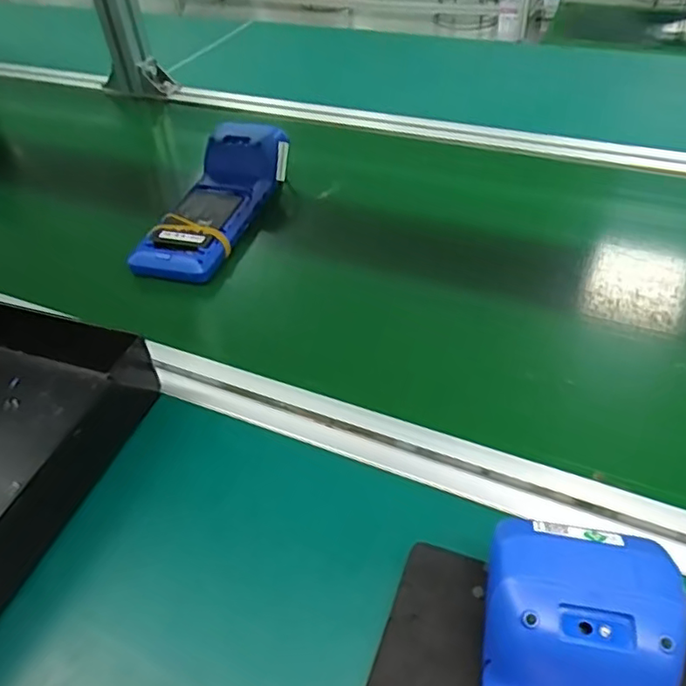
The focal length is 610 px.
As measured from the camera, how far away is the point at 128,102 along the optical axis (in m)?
0.866

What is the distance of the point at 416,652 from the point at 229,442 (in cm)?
18.0

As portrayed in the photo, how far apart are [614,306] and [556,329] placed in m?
0.081

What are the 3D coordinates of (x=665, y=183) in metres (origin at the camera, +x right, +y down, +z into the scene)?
(0.400, -0.198, 0.760)

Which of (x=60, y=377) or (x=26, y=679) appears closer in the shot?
(x=26, y=679)

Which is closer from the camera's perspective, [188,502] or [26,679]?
[26,679]

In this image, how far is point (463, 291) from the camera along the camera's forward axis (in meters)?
0.814

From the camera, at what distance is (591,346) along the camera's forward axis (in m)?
0.853

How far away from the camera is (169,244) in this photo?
1.868 ft

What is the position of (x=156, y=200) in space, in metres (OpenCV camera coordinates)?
(-0.307, -0.235, 1.008)

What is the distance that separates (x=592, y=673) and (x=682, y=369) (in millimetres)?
704

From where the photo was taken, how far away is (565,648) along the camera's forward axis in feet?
0.821

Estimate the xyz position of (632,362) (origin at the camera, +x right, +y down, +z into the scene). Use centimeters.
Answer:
(40.4, 2.7, 85.5)

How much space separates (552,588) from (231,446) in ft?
0.731

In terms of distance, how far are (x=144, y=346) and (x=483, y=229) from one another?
0.512 meters

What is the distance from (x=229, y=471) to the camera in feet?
1.287

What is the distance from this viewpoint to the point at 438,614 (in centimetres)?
31.2

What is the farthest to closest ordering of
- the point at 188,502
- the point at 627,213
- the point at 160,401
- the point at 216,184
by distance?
the point at 627,213
the point at 216,184
the point at 160,401
the point at 188,502

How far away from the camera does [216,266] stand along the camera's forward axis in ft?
1.831

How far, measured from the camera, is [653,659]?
0.247 metres

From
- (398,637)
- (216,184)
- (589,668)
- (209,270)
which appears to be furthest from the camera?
(216,184)

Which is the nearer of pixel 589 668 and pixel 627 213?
pixel 589 668

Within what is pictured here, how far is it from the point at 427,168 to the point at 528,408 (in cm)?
37.2
